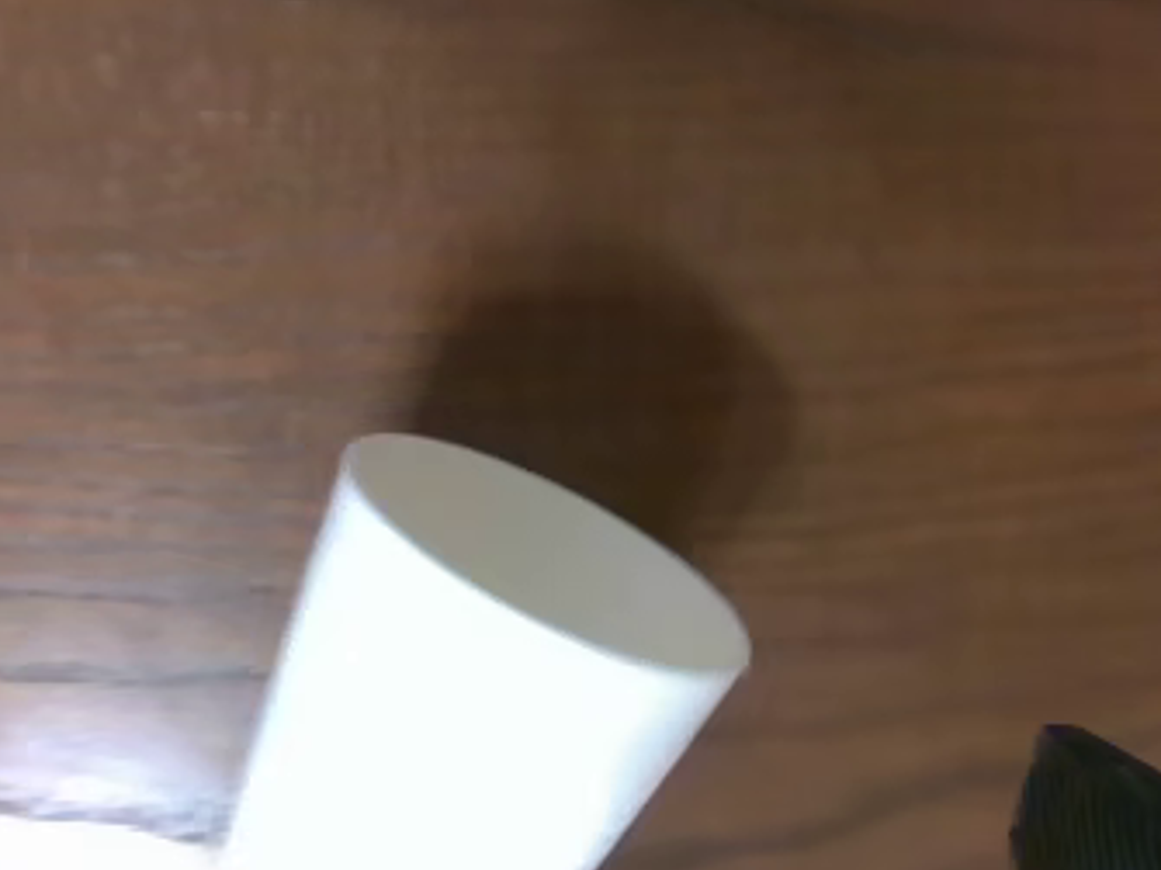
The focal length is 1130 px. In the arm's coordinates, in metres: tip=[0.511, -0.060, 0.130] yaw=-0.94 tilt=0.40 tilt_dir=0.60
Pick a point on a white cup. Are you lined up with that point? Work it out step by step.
White cup: at (514, 656)
Spot straight below the gripper: (456, 649)
Gap right in the picture ≈ 0.008 m
Gap up in the picture ≈ -0.001 m
Picture right, in the arm's axes = (cos(yaw), sin(yaw)) = (cos(-0.94), sin(-0.94)) = (0.590, -0.808)
Picture up, in the arm's axes = (-sin(yaw), cos(yaw)) = (0.808, 0.590)
Move = gap right × picture right + gap up × picture up = 0.008 × (0.590, -0.808) + (-0.001) × (0.808, 0.590) = (0.004, -0.007) m
New position = tip + move = (0.511, -0.060) + (0.004, -0.007) = (0.515, -0.067) m
Distance to move = √(0.004² + (-0.007)²) = 0.008 m
Lined up (within 0.02 m)? 0.008 < 0.02, so yes
